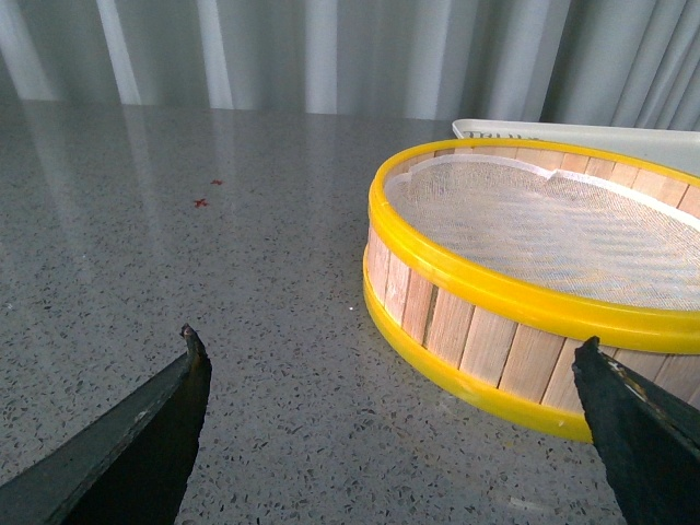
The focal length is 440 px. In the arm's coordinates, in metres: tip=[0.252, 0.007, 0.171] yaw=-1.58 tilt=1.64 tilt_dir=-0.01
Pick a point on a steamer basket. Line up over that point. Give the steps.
Steamer basket: at (494, 336)
Going straight down, the gripper lands: below the image
Offset right in the image ~ 0.052 m
Offset up in the image ~ 0.066 m
Image right, in the arm's axes = (cos(yaw), sin(yaw)) = (cos(-1.58), sin(-1.58)) = (-0.009, -1.000)
Image up, in the arm's axes = (-sin(yaw), cos(yaw)) = (1.000, -0.009)
Move = offset right * image right + offset up * image up = 0.052 * (-0.009, -1.000) + 0.066 * (1.000, -0.009) = (0.066, -0.053) m
Goal = tip + move = (0.252, 0.007) + (0.066, -0.053) = (0.318, -0.046) m
Length of the move = sqrt(0.066**2 + (-0.053)**2) = 0.085 m
Already lined up (within 0.02 m)? 0.085 >= 0.02, so no
